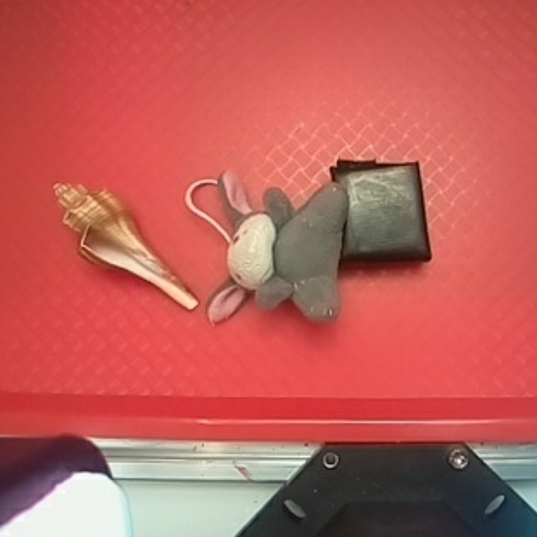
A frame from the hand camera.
> If a cursor that belongs on the small black block at (382,211) sat on the grey plush animal instead, which way would it be off, right or left?
left
> Would the small black block at (382,211) have to move rightward in the picture to reach its centre?
no
> If I put my fingers on the left side of the shell, from the camera's view, are they between the shell and the grey plush animal?
no
> Which side, right or left, should the arm veer to avoid clipping the shell?
right
